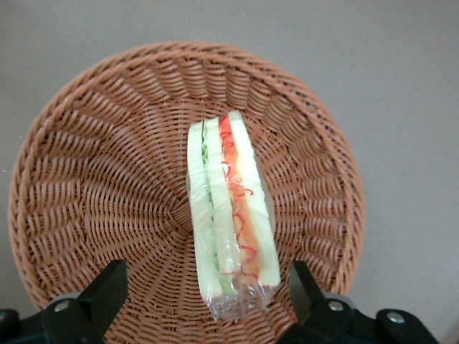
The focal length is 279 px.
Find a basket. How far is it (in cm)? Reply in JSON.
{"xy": [101, 179], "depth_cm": 26.9}
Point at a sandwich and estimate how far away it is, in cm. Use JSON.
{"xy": [228, 215], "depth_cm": 17.1}
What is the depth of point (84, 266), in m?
0.27
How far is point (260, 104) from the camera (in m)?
0.24
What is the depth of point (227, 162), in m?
0.20
